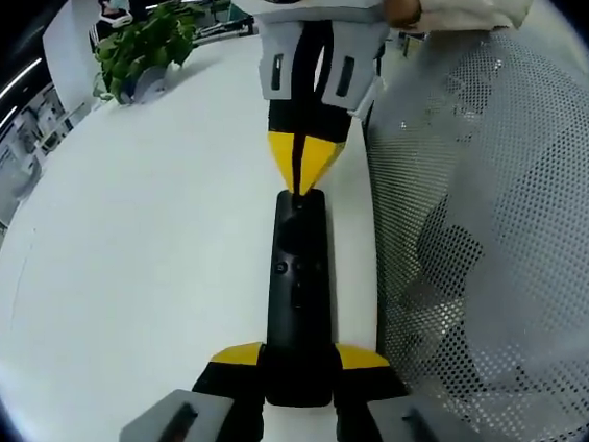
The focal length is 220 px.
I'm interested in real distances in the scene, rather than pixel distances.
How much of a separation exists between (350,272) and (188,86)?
1.824 feet

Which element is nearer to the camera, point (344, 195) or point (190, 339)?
point (190, 339)

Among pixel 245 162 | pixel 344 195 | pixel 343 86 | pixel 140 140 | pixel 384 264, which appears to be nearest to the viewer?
pixel 343 86

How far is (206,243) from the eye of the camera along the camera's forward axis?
165mm

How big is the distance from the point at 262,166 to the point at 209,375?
0.188 meters

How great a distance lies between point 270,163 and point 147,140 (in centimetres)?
23.4

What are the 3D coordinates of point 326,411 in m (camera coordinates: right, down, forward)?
(0.018, 0.112, 0.093)

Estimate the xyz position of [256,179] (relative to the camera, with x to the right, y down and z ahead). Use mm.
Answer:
(-35, -39, 203)

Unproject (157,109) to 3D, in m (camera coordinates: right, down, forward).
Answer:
(-0.287, -0.238, 0.355)

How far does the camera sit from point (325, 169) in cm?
14.6

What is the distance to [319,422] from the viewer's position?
0.291 feet

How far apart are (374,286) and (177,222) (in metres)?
0.171

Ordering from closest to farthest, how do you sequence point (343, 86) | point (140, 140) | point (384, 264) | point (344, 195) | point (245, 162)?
point (343, 86), point (384, 264), point (344, 195), point (245, 162), point (140, 140)

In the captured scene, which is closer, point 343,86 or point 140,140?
point 343,86

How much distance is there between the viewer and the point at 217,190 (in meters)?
0.198

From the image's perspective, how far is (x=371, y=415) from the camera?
0.044 m

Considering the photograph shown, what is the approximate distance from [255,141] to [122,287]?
0.677 ft

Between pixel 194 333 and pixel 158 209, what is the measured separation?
12.9cm

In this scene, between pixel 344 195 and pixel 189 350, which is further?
pixel 344 195

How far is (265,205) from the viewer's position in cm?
18.4

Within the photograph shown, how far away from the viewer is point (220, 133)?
0.258 metres

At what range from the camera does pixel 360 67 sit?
10.1cm

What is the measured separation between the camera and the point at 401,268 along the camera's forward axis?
0.493ft
